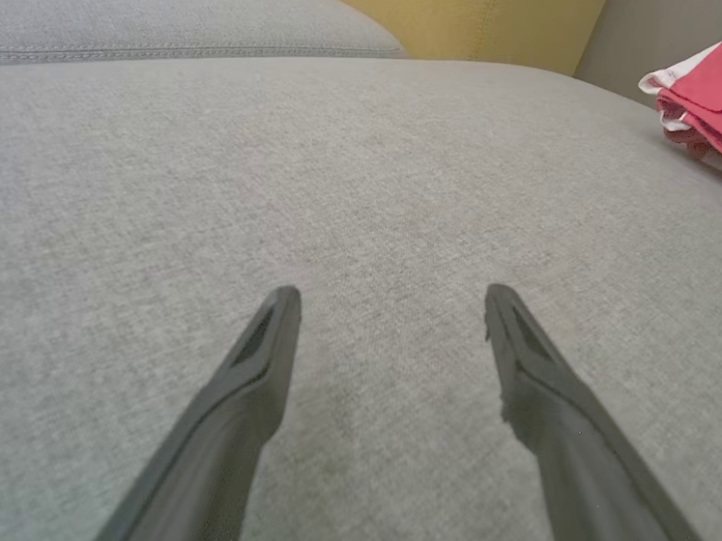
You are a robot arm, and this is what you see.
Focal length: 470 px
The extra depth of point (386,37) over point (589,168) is 372 millimetres.
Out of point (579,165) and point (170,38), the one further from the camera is point (170,38).
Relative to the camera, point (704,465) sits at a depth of 120 millimetres.
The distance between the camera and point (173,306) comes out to 120 millimetres.
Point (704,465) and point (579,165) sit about 176 millimetres from each other.
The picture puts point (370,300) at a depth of 136 millimetres.
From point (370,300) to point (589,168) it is 184 millimetres.
